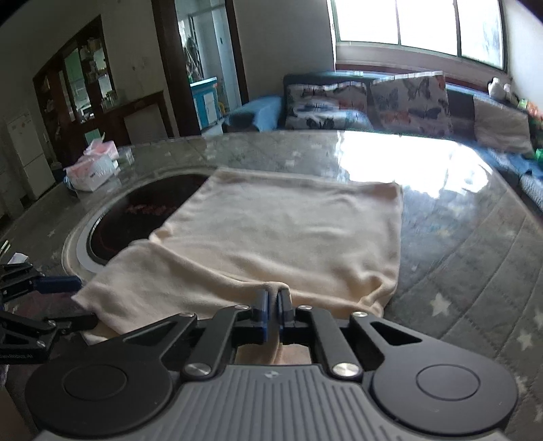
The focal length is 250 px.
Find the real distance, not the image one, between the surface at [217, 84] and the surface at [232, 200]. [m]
4.00

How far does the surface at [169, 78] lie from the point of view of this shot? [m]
1.97

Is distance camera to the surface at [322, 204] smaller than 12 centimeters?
Nope.

